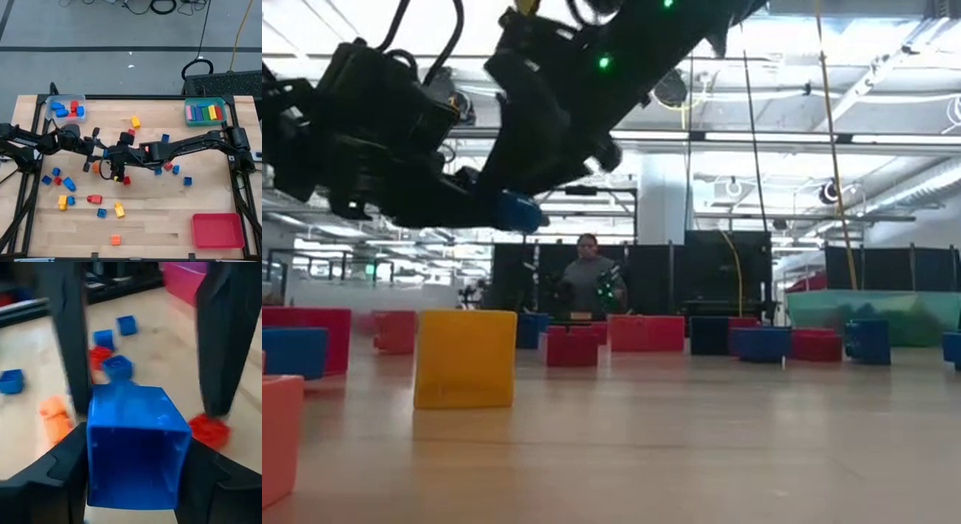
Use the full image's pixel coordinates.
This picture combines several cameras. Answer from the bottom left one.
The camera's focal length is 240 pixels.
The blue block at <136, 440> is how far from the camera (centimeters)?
approx. 10.0 cm
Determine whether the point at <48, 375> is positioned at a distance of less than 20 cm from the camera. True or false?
false
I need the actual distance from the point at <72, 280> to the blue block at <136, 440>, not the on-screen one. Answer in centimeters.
approx. 6.7 cm
